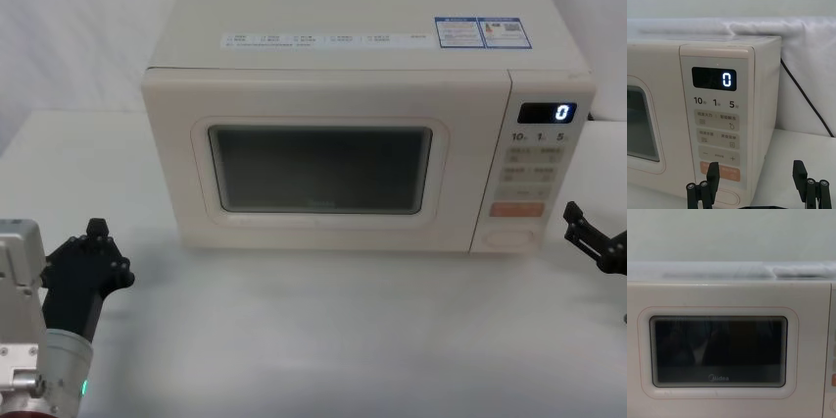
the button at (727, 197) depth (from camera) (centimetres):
27.0
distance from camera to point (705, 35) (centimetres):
49.0
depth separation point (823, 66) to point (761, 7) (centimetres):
12.0
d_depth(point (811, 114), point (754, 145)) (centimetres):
24.5
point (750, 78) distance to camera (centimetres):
19.6
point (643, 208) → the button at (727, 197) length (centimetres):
14.9
